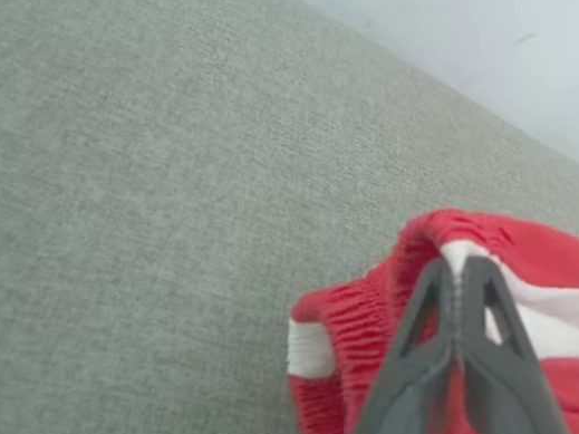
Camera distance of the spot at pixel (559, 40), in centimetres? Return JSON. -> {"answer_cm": 45.5}
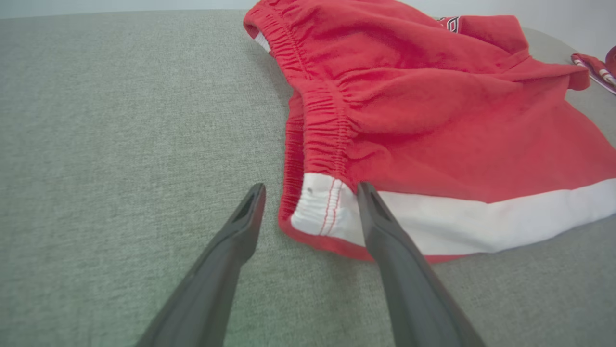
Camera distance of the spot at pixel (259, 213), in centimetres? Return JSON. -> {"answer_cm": 9.3}
